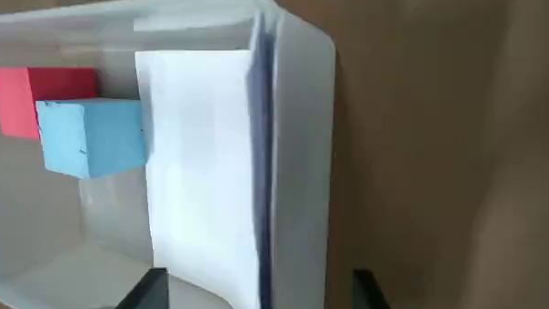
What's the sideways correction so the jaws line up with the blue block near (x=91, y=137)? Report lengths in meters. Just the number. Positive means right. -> -0.144
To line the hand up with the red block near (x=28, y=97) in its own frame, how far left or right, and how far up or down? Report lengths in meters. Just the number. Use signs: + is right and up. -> -0.207, 0.088
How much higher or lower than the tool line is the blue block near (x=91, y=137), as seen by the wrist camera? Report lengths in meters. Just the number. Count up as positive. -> 0.055
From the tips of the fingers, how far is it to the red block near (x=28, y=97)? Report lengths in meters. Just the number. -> 0.268
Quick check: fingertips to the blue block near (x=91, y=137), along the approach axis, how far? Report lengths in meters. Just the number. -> 0.128
